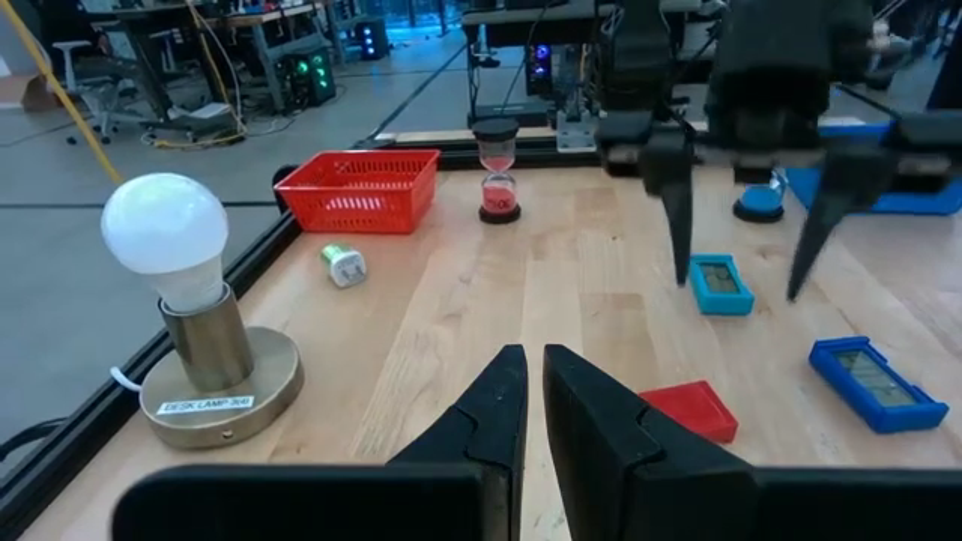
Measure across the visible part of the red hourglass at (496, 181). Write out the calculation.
True size ≈ 10.5 cm
Opposite edges: (495, 119), (498, 222)
Size in the image = √((498 - 495)² + (222 - 119)²) = 103 px
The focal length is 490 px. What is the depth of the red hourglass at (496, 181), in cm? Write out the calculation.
Depth = focal length · true size / size in the image = 490 · 10.5 / 103 = 50.0 cm
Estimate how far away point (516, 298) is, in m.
0.405
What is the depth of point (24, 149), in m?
3.940
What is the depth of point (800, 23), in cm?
21.8
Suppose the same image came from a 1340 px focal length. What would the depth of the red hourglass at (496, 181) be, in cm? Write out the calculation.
Depth = focal length · true size / size in the image = 1340 · 10.5 / 103 = 136.6 cm
